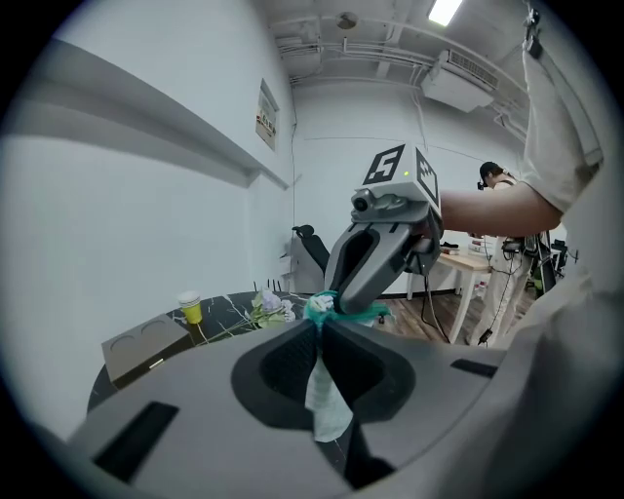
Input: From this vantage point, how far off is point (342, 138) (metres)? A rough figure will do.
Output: It's 1.6 m away.
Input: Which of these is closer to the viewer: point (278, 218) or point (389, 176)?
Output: The closer one is point (389, 176).
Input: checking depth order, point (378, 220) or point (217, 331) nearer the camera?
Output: Point (378, 220) is closer to the camera.
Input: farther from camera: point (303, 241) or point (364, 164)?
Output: Point (364, 164) is further.
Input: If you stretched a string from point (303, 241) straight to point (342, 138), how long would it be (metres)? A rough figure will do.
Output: My estimate is 1.4 m.
